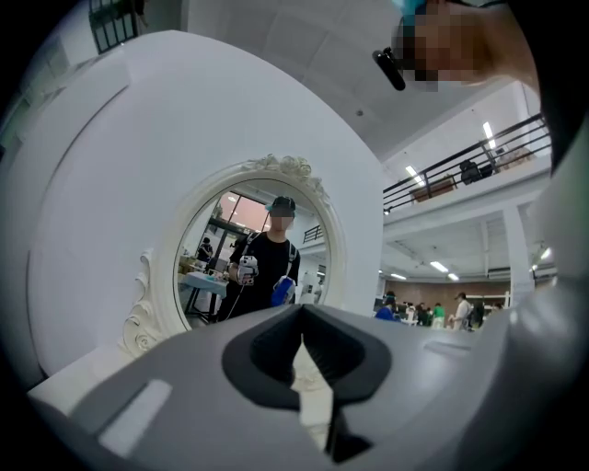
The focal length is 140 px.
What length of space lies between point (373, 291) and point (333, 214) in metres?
0.375

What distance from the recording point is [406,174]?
13.197 feet

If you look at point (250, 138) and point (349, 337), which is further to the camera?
point (250, 138)

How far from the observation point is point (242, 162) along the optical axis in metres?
0.369

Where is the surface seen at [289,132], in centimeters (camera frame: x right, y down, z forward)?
(-3.4, -43.7, 50.3)

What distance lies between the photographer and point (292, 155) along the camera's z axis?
1.567 feet

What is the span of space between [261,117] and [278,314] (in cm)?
68.6

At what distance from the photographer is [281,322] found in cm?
8.3

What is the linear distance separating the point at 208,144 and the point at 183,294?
3.005 meters

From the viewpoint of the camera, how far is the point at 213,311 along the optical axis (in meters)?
2.315

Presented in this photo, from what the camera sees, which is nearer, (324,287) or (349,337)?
(349,337)

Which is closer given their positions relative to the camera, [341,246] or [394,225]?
[341,246]

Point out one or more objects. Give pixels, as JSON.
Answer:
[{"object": "mirror", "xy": [249, 268]}]

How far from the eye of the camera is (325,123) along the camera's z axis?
0.618m

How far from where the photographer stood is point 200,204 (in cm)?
32.3

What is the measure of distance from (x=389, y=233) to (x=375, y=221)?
2.451 metres

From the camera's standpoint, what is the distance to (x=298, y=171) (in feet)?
1.372

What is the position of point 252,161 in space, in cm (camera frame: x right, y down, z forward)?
(-13.4, -22.3, 37.5)
